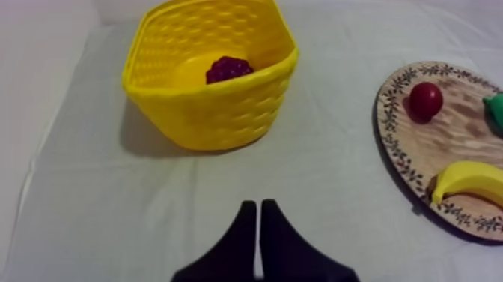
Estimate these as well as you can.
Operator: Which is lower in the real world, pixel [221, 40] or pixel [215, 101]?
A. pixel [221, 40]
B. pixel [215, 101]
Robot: A
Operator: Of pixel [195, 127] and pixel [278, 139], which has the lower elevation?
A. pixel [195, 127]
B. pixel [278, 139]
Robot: B
